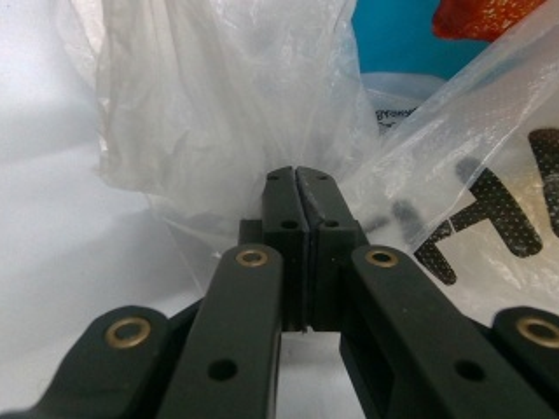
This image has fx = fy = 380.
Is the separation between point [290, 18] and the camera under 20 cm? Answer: yes
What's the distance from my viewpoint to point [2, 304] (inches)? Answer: Point [2, 304] lies at roughly 3.9 in from the camera.
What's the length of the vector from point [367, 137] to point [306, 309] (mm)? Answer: The 3D distance between point [367, 137] and point [306, 309] comes to 62 mm.
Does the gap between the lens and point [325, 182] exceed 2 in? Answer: yes
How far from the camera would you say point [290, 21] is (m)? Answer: Looking through the camera, point [290, 21] is about 0.115 m away.
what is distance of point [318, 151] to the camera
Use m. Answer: In camera coordinates, point [318, 151] has a depth of 0.116 m.
